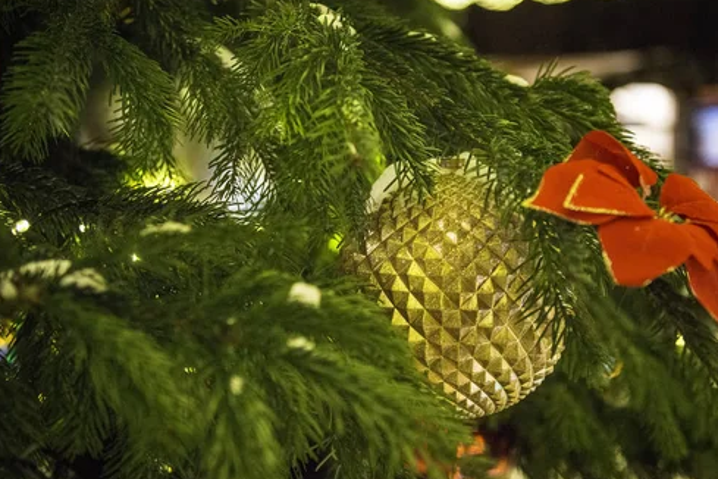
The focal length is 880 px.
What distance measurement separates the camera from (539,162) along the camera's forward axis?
444 mm

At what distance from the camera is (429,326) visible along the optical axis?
449 mm

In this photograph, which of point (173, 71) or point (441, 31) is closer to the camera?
point (173, 71)

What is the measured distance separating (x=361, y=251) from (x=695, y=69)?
3355mm

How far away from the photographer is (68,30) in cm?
48

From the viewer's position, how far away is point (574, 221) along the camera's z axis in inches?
15.5

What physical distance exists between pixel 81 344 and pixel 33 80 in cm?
16

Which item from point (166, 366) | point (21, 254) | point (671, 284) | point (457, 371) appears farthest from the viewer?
point (671, 284)

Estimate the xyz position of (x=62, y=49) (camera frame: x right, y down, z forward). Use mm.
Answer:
(-153, -98, 455)

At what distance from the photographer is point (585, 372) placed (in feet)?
1.38

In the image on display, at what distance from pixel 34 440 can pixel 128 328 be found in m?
0.11

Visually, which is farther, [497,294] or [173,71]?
[173,71]

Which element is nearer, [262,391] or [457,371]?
[262,391]

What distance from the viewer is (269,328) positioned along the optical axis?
1.11 feet

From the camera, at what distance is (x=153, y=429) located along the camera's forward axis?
317 mm

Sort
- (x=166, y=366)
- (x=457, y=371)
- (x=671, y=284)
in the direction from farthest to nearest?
(x=671, y=284)
(x=457, y=371)
(x=166, y=366)

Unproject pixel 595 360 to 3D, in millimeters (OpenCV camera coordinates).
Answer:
(113, 58, 418)

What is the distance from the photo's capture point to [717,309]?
0.40 metres

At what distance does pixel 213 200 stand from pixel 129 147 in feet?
0.19

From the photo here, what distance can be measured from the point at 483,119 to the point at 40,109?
23cm

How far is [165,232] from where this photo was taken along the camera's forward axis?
36 centimetres

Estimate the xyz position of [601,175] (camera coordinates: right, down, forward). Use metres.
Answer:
(0.11, -0.03, 0.40)

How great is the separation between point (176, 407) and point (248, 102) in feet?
0.80
